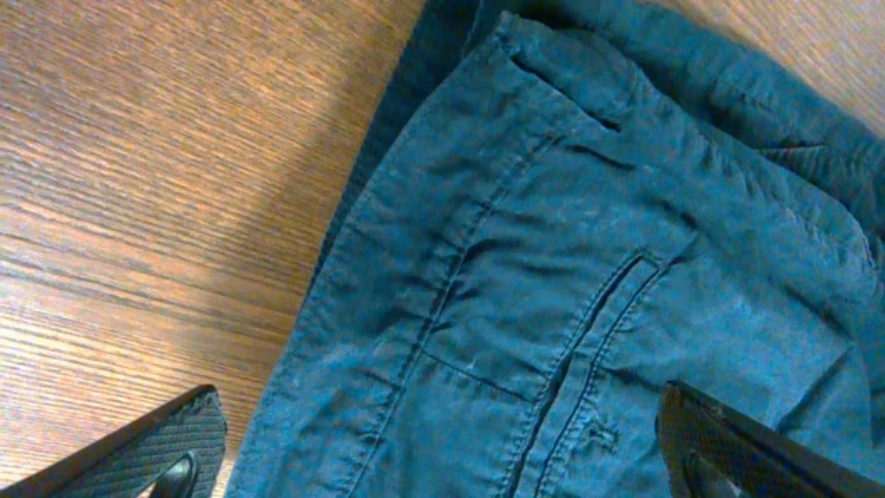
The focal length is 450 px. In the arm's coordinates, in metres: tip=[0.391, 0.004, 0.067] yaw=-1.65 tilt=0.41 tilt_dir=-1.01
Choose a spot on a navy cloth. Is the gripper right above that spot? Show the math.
Navy cloth: at (603, 240)
Where the gripper would land: (373, 297)
Gap right in the image: about 0.099 m
Gap up in the image: about 0.016 m
Image right, in the arm's axes = (cos(yaw), sin(yaw)) = (cos(-1.65), sin(-1.65)) = (-0.079, -0.997)
Image up, in the arm's axes = (-sin(yaw), cos(yaw)) = (0.997, -0.079)
Move = gap right * image right + gap up * image up = 0.099 * (-0.079, -0.997) + 0.016 * (0.997, -0.079) = (0.008, -0.100) m
Goal = tip + move = (0.391, 0.004) + (0.008, -0.100) = (0.399, -0.096) m
Distance to move = sqrt(0.008^2 + (-0.100)^2) = 0.100 m
Lined up (within 0.02 m)? 0.100 >= 0.02, so no
